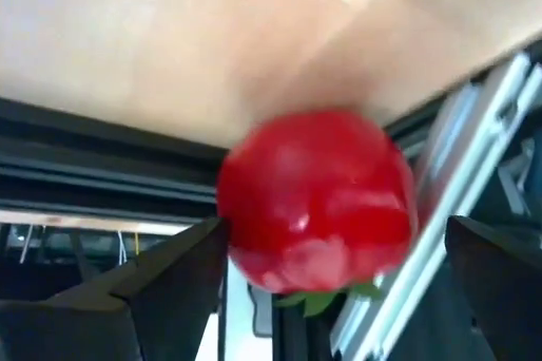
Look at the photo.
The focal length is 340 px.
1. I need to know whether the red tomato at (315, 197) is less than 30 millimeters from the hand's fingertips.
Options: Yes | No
Yes
